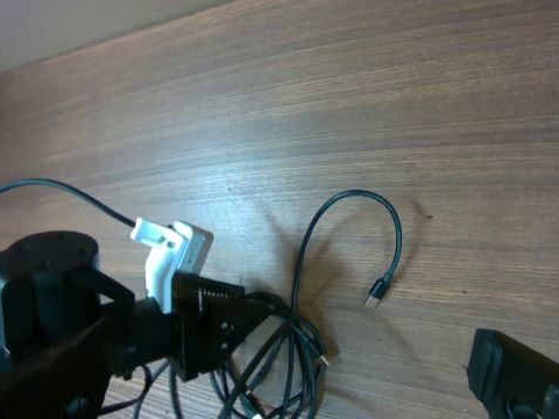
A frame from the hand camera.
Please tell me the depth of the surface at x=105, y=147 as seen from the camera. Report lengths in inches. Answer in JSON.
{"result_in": 23.7}
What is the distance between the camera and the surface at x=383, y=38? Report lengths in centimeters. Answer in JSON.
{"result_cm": 41.2}
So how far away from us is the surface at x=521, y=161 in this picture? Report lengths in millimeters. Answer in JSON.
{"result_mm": 333}
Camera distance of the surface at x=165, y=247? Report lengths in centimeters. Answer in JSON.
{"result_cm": 32.7}
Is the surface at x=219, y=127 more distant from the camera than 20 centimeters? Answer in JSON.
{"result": true}
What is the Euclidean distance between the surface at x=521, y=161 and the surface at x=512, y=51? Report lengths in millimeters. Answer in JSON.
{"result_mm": 108}
